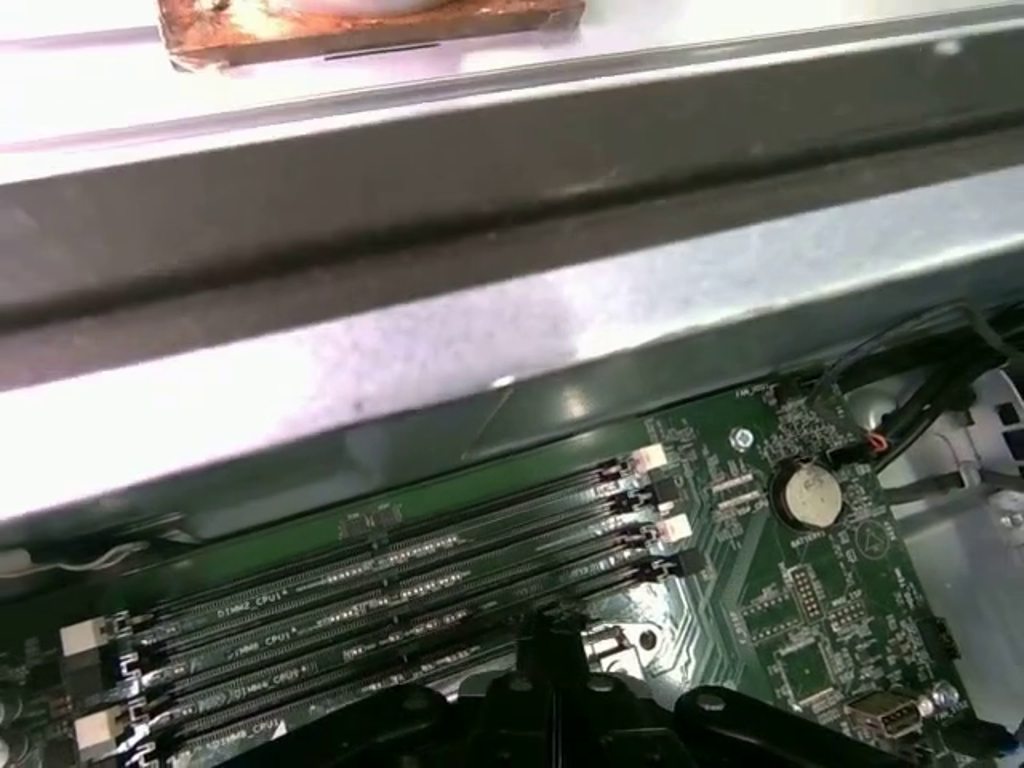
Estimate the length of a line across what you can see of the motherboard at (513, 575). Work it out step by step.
Real size: about 24.7 cm
Endpoints: (95, 575), (916, 575)
Apparent size = 916 - 95 = 821 px
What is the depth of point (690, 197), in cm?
4.5
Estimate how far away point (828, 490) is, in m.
0.203
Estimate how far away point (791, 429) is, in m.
0.213
